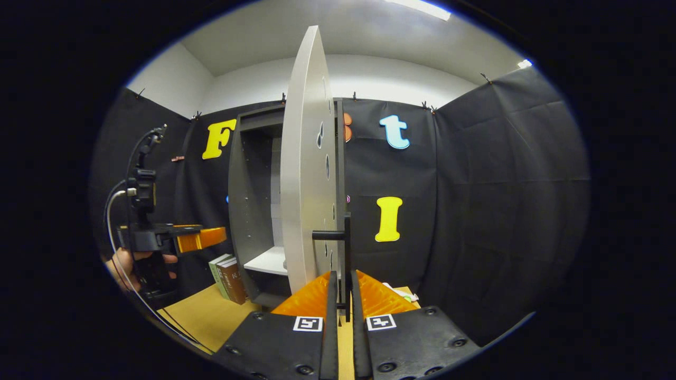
Question: Where along the depth axis is point x=375, y=125, counting from the camera?
Options: 69.3 inches | 23.8 inches | 40.6 inches
Answer: 40.6 inches

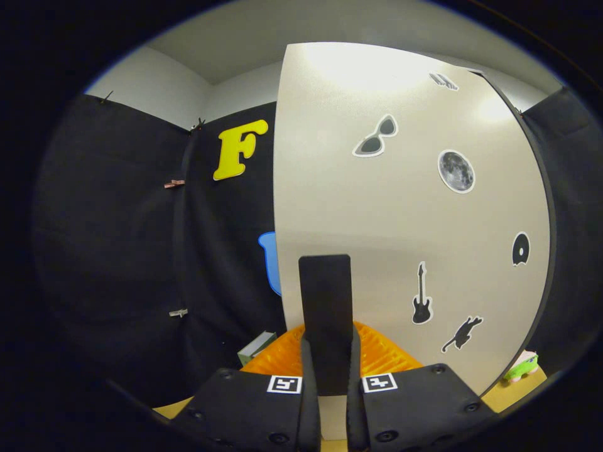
Question: Where along the depth axis is point x=336, y=336, counting from the camera?
Options: 3.5 inches | 4.9 inches | 7.0 inches
Answer: 4.9 inches

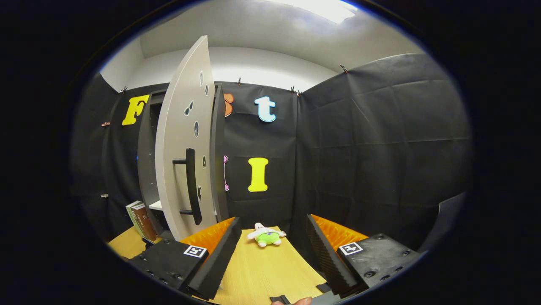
Question: Where along the depth axis is point x=248, y=156, counting from the camera?
Options: 43.1 inches | 22.9 inches
Answer: 43.1 inches

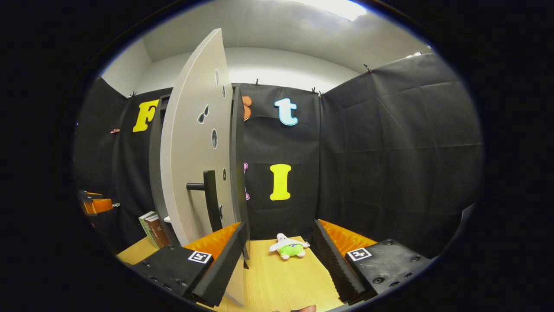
Question: Where along the depth axis is point x=227, y=229, counting from the camera?
Options: 4.9 inches | 3.5 inches
Answer: 4.9 inches

